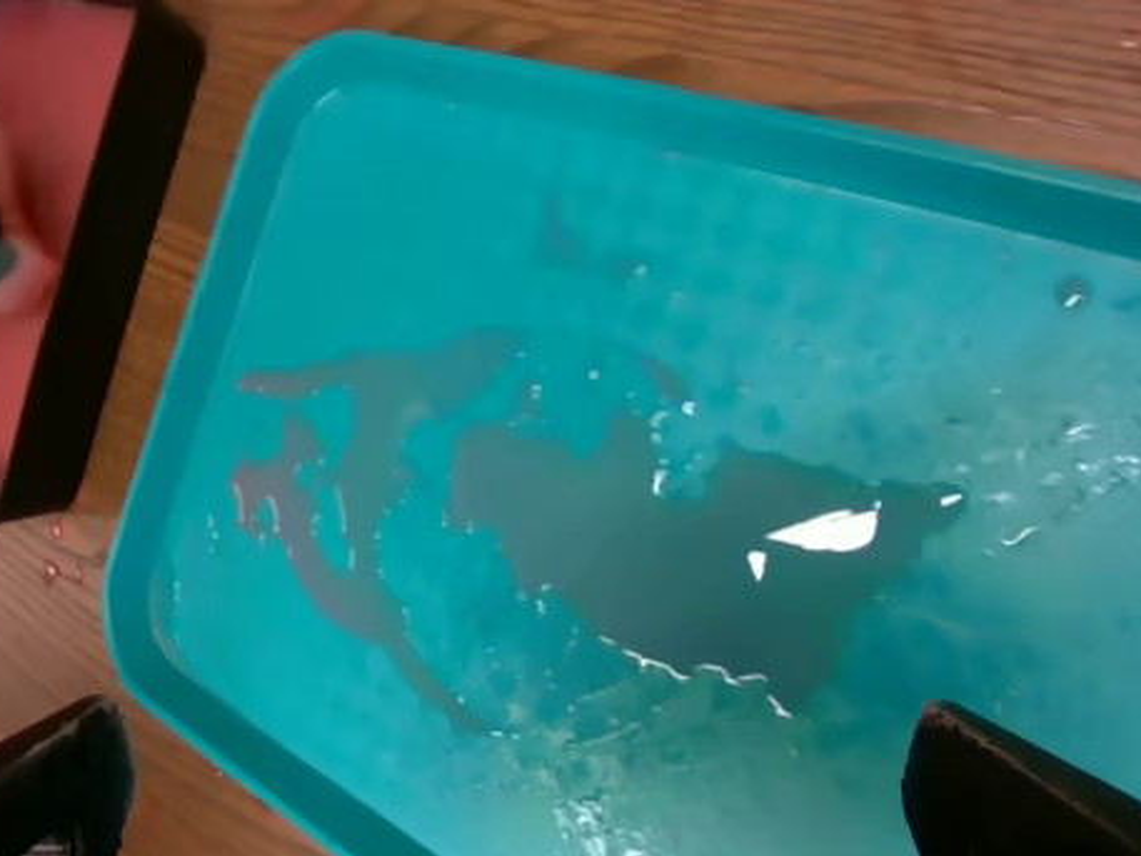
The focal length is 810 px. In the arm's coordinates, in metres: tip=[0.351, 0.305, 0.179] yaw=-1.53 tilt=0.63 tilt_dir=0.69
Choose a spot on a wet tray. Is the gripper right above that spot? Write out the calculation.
Wet tray: at (470, 298)
Where the gripper would land: (748, 586)
Error right in the image ≈ -0.103 m
Error up in the image ≈ 0.105 m
Image right, in the arm's axes = (cos(yaw), sin(yaw)) = (cos(-1.53), sin(-1.53)) = (0.041, -0.999)
Image up, in the arm's axes = (-sin(yaw), cos(yaw)) = (0.999, 0.041)
Move = error right * image right + error up * image up = -0.103 * (0.041, -0.999) + 0.105 * (0.999, 0.041) = (0.101, 0.107) m
Goal = tip + move = (0.351, 0.305) + (0.101, 0.107) = (0.452, 0.412) m
Length of the move = sqrt(0.101^2 + 0.107^2) = 0.147 m
Lined up (within 0.02 m)? 0.147 >= 0.02, so no
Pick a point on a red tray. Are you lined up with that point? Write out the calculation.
Red tray: at (61, 150)
Where the gripper would land: (748, 586)
Error right in the image ≈ -0.342 m
Error up in the image ≈ 0.206 m
Image right, in the arm's axes = (cos(yaw), sin(yaw)) = (cos(-1.53), sin(-1.53)) = (0.041, -0.999)
Image up, in the arm's axes = (-sin(yaw), cos(yaw)) = (0.999, 0.041)
Move = error right * image right + error up * image up = -0.342 * (0.041, -0.999) + 0.206 * (0.999, 0.041) = (0.192, 0.350) m
Goal = tip + move = (0.351, 0.305) + (0.192, 0.350) = (0.543, 0.655) m
Length of the move = sqrt(0.192^2 + 0.350^2) = 0.399 m
Lined up (within 0.02 m)? 0.399 >= 0.02, so no
